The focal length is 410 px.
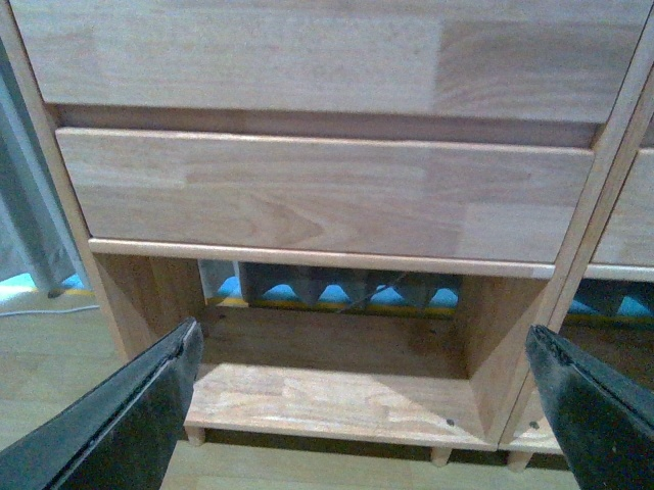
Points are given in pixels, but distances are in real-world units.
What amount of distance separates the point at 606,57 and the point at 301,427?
64.3cm

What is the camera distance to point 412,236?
0.46 metres

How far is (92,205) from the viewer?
475 mm

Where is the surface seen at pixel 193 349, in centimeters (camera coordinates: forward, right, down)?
(9.6, -3.1, 2.3)

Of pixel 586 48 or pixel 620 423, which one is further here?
pixel 586 48

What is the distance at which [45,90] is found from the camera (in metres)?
0.41

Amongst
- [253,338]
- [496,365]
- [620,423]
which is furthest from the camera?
[253,338]

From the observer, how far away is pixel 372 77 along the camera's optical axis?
1.206 ft

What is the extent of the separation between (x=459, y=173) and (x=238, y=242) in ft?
0.84

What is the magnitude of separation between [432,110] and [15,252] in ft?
3.58

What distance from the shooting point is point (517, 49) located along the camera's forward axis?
345 mm

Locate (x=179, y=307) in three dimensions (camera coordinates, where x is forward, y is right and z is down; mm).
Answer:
(775, -280, 108)

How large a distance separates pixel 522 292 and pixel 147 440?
21.37 inches

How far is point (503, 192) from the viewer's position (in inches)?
16.51

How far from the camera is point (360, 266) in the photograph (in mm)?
484

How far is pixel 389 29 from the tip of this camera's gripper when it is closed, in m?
0.33

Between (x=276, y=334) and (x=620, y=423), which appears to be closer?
(x=620, y=423)

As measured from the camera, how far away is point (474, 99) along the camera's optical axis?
1.216 ft

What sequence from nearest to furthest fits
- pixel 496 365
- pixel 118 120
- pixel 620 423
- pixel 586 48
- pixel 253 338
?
pixel 620 423 < pixel 586 48 < pixel 118 120 < pixel 496 365 < pixel 253 338

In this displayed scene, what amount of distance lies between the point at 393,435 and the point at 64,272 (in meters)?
0.97

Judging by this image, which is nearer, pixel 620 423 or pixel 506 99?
pixel 620 423

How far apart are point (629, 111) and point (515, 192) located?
11.6 centimetres

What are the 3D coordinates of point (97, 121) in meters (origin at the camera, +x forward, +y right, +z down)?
(0.426, -0.241, -0.136)

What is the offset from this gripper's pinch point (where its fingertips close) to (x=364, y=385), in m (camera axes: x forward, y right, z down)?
(0.666, 0.062, 0.232)

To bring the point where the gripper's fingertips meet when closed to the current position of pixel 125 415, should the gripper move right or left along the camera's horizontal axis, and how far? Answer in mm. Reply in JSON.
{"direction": "left", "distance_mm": 44}

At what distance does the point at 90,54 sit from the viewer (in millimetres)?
382

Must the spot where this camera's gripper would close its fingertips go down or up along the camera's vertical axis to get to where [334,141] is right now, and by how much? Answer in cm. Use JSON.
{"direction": "up", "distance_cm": 13.0}
